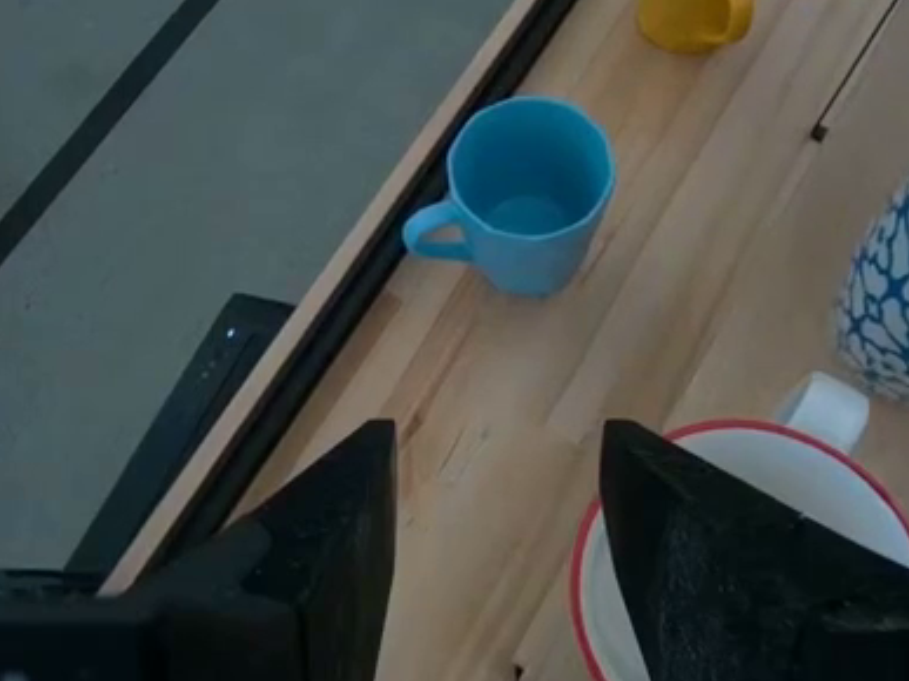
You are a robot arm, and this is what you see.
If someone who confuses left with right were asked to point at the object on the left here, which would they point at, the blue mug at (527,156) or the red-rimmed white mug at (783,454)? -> The red-rimmed white mug
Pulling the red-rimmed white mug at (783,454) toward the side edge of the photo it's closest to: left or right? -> Right
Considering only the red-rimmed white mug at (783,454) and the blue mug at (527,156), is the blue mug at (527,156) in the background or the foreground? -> The background
